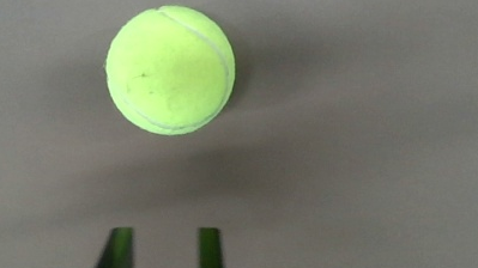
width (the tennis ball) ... 6 cm
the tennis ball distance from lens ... 21 cm
